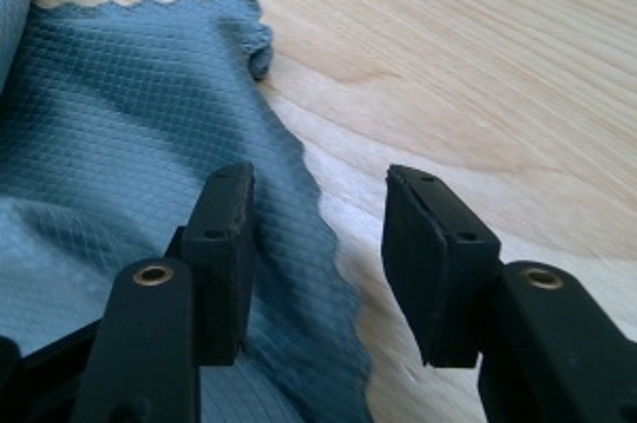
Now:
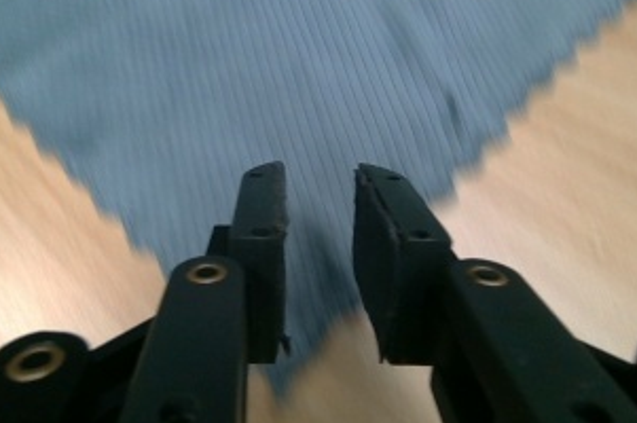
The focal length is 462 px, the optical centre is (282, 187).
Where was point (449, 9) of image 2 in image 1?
hidden
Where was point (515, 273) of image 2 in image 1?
on the gripper
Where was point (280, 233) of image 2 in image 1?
on the gripper
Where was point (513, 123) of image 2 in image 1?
hidden
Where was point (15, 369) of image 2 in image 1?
on the gripper
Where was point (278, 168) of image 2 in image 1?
on the gripper
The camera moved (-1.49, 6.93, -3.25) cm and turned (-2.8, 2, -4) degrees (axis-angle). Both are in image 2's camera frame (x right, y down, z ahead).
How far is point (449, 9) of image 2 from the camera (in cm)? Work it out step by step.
Same point in image 1: hidden, so can't triangulate
Estimated depth ≈ 15.5 cm
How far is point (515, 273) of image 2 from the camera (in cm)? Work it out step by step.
Same point in image 1: it moves with the camera, so can't triangulate
Estimated depth ≈ 7.2 cm
